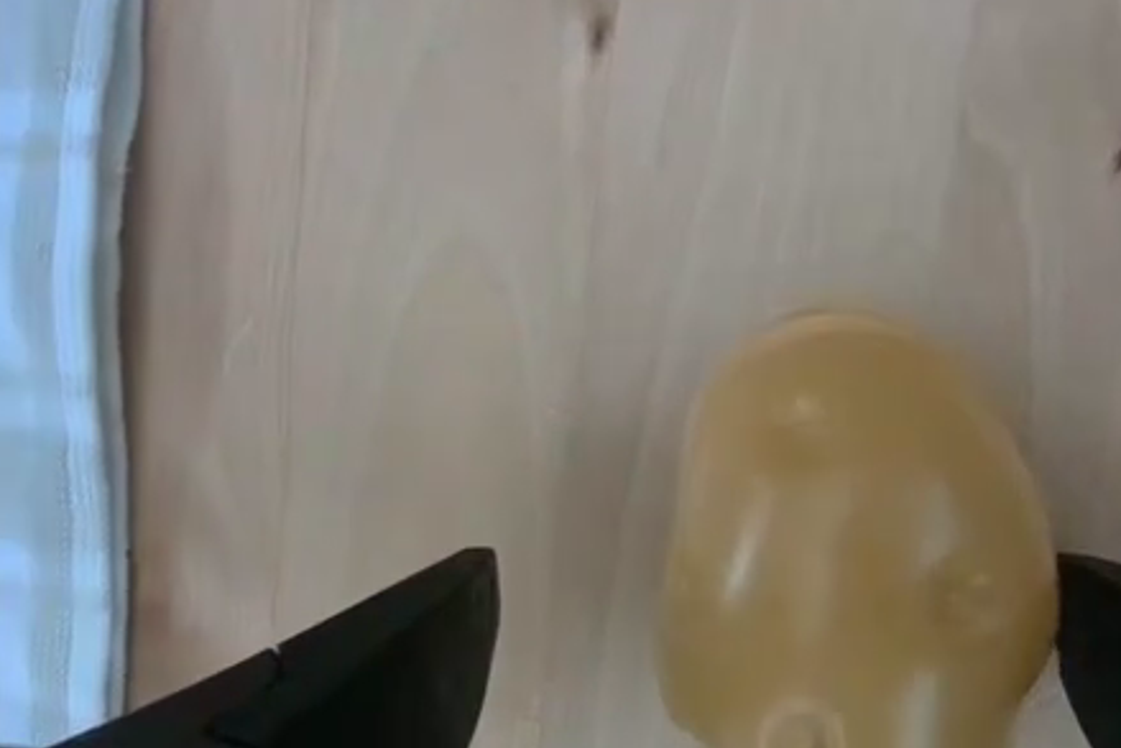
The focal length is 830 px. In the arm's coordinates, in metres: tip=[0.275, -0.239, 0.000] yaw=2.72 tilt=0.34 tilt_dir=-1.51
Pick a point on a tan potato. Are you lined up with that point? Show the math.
Tan potato: at (859, 583)
Spot straight below the gripper: (752, 589)
Offset right in the image ~ 0.013 m
Offset up in the image ~ 0.006 m
Image right, in the arm's axes = (cos(yaw), sin(yaw)) = (cos(2.72), sin(2.72)) = (-0.912, 0.409)
Image up, in the arm's axes = (-sin(yaw), cos(yaw)) = (-0.409, -0.912)
Move = offset right * image right + offset up * image up = 0.013 * (-0.912, 0.409) + 0.006 * (-0.409, -0.912) = (-0.014, 0.000) m
Target = tip + move = (0.275, -0.239) + (-0.014, 0.000) = (0.261, -0.239) m
Distance to move = sqrt((-0.014)**2 + 0.000**2) = 0.014 m
Lined up (within 0.02 m)? 0.014 < 0.02, so yes
